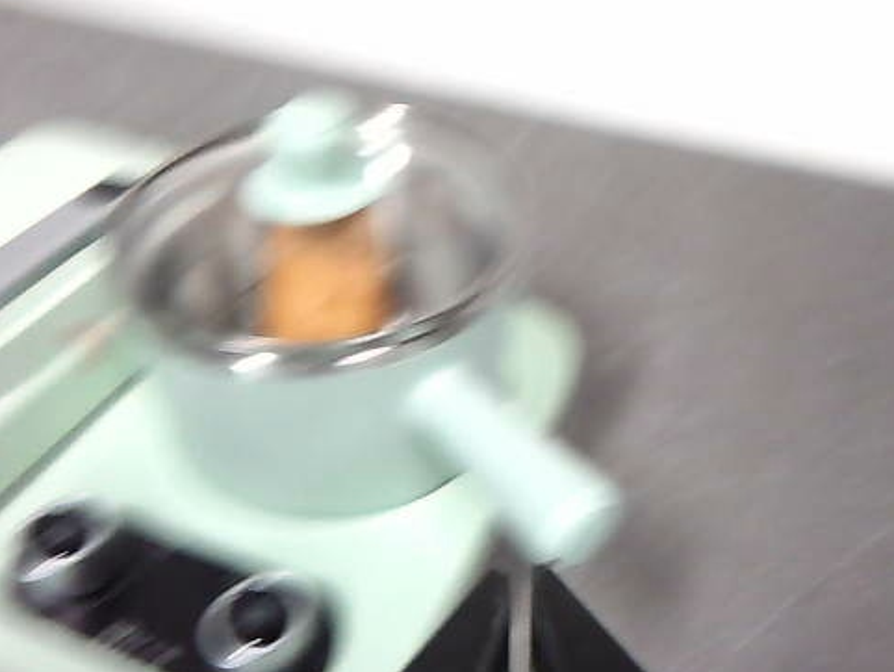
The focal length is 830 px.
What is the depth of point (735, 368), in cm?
50.4
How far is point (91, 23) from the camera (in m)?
0.81
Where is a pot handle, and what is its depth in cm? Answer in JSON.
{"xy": [561, 505], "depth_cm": 26.7}
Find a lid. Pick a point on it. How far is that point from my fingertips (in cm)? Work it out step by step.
Where the fingertips would meet: at (522, 597), depth ≈ 12.3 cm
Lid: at (334, 232), depth ≈ 31.9 cm
Ahead = object depth − fingertip depth = 31.9 − 12.3 = 19.6 cm
Right of the fingertips ≈ -7.0 cm
Down from the fingertips ≈ -9.2 cm
Distance = √(ahead² + right² + down²) = √(19.6² + (-7.0)² + (-9.2)²) = 22.8 cm
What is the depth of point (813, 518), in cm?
42.2
